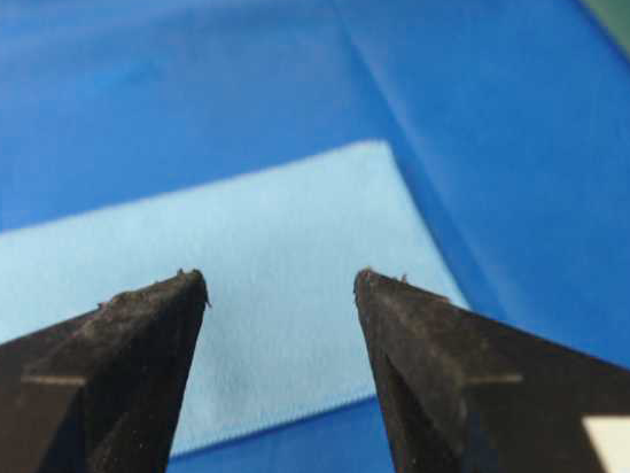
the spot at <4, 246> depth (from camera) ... 40 cm
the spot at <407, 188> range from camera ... 43 cm
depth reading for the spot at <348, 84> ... 49 cm
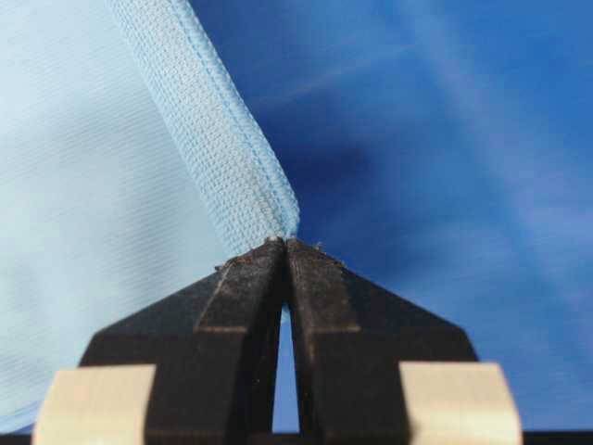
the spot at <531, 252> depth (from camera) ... 21 cm
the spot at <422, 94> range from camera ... 22 cm
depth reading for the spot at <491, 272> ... 21 cm
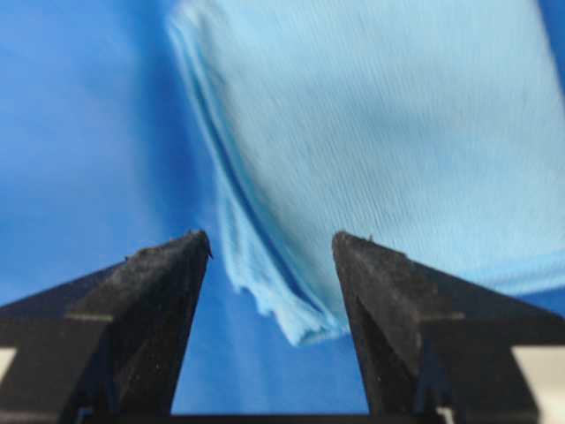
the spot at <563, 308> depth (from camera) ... 24 cm
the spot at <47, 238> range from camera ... 27 cm
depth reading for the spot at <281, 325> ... 23 cm
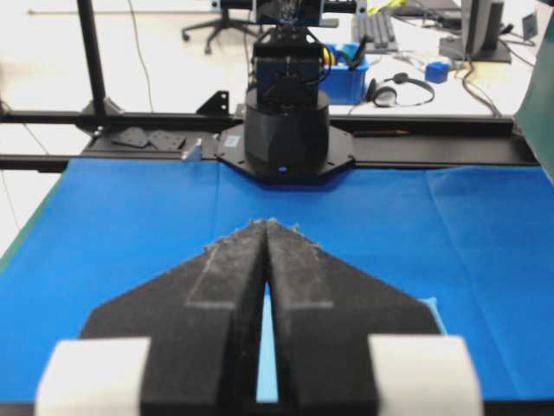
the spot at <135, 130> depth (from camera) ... 95 cm
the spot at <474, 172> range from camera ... 85 cm
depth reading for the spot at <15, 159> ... 88 cm
